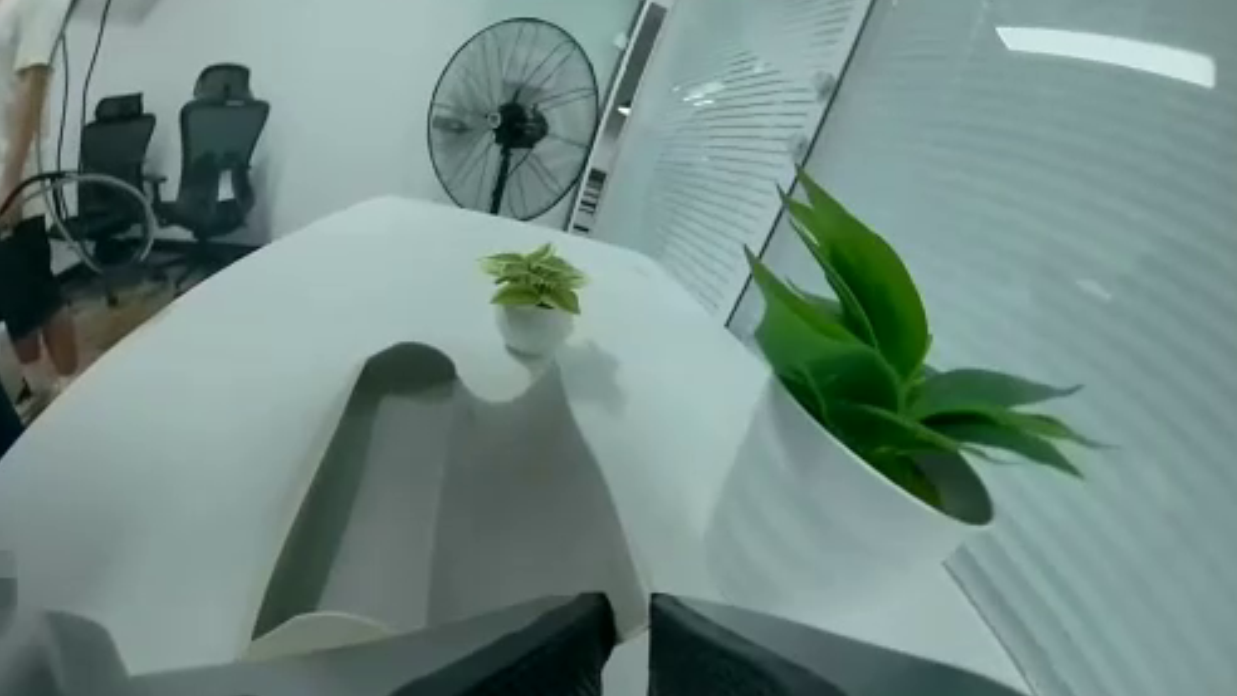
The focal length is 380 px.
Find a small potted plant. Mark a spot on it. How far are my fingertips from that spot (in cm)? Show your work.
Where the fingertips would meet: at (609, 578), depth ≈ 10.7 cm
Small potted plant: at (536, 285), depth ≈ 24.6 cm
Ahead = object depth - fingertip depth = 24.6 - 10.7 = 13.9 cm
Right of the fingertips ≈ -5.8 cm
Down from the fingertips ≈ -13.1 cm
Total distance = √(ahead² + right² + down²) = √(13.9² + (-5.8)² + (-13.1)²) = 20.0 cm
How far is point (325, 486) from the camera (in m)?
0.134
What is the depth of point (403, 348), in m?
0.231
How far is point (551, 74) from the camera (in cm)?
113.0
